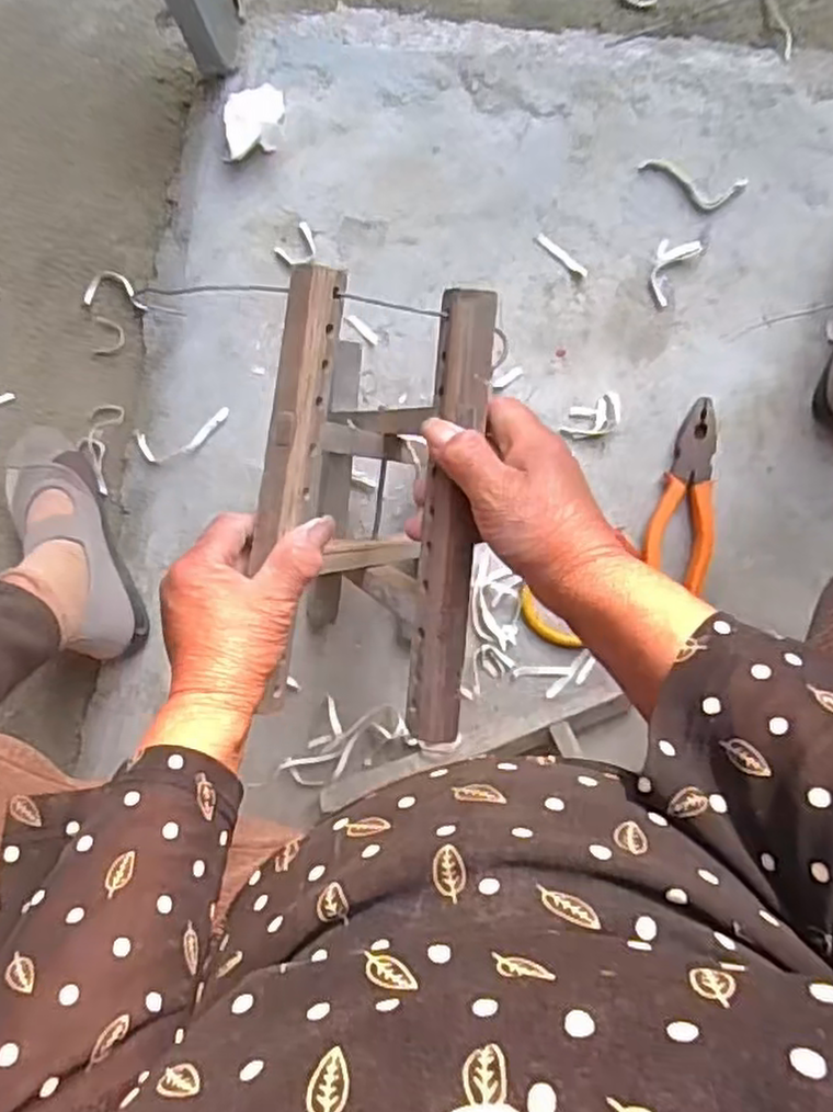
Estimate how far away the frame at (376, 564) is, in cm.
56.4
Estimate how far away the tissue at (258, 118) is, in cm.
71.0
